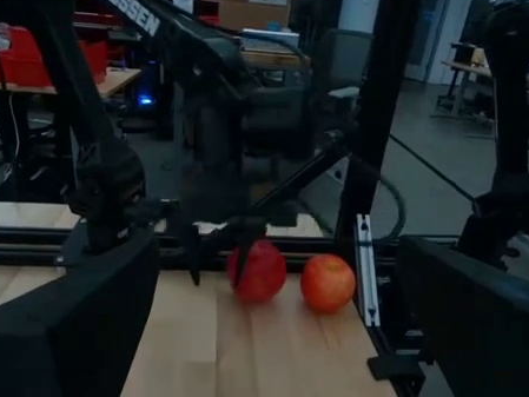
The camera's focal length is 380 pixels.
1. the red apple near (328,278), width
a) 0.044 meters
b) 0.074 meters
b
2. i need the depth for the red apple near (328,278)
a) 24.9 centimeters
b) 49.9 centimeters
b
